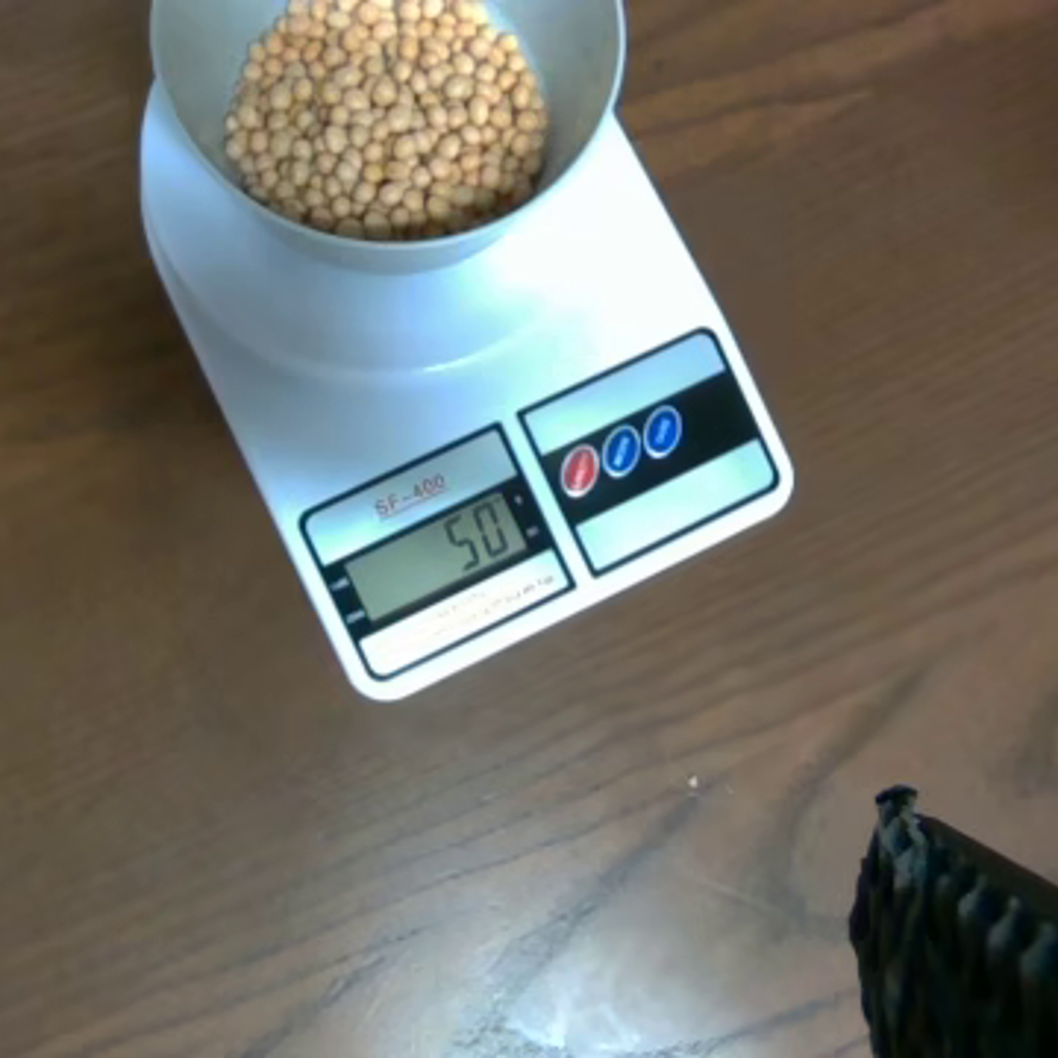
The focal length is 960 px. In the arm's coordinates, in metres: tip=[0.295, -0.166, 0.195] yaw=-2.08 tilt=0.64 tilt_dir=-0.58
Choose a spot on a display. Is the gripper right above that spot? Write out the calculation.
Display: at (465, 542)
Where the gripper would land: (380, 757)
Error right in the picture ~ 0.024 m
Error up in the picture ~ 0.064 m
Picture right, in the arm's axes = (cos(yaw), sin(yaw)) = (cos(-2.08), sin(-2.08)) = (-0.487, -0.873)
Picture up, in the arm's axes = (-sin(yaw), cos(yaw)) = (0.873, -0.487)
Move = error right * picture right + error up * picture up = 0.024 * (-0.487, -0.873) + 0.064 * (0.873, -0.487) = (0.044, -0.052) m
Goal = tip + move = (0.295, -0.166) + (0.044, -0.052) = (0.339, -0.218) m
Distance to move = sqrt(0.044**2 + (-0.052)**2) = 0.068 m
Lined up (within 0.02 m)? 0.068 >= 0.02, so no
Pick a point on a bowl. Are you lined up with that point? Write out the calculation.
Bowl: at (583, 45)
Where the gripper would land: (380, 757)
Error right in the picture ~ 0.051 m
Error up in the picture ~ 0.192 m
Picture right, in the arm's axes = (cos(yaw), sin(yaw)) = (cos(-2.08), sin(-2.08)) = (-0.487, -0.873)
Picture up, in the arm's axes = (-sin(yaw), cos(yaw)) = (0.873, -0.487)
Move = error right * picture right + error up * picture up = 0.051 * (-0.487, -0.873) + 0.192 * (0.873, -0.487) = (0.143, -0.138) m
Goal = tip + move = (0.295, -0.166) + (0.143, -0.138) = (0.438, -0.304) m
Distance to move = sqrt(0.143**2 + (-0.138)**2) = 0.199 m
Lined up (within 0.02 m)? 0.199 >= 0.02, so no
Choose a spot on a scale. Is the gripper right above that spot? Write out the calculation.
Scale: at (501, 421)
Where the gripper would land: (380, 757)
Error right in the picture ~ 0.034 m
Error up in the picture ~ 0.101 m
Picture right, in the arm's axes = (cos(yaw), sin(yaw)) = (cos(-2.08), sin(-2.08)) = (-0.487, -0.873)
Picture up, in the arm's axes = (-sin(yaw), cos(yaw)) = (0.873, -0.487)
Move = error right * picture right + error up * picture up = 0.034 * (-0.487, -0.873) + 0.101 * (0.873, -0.487) = (0.072, -0.079) m
Goal = tip + move = (0.295, -0.166) + (0.072, -0.079) = (0.367, -0.245) m
Distance to move = sqrt(0.072**2 + (-0.079)**2) = 0.107 m
Lined up (within 0.02 m)? 0.107 >= 0.02, so no
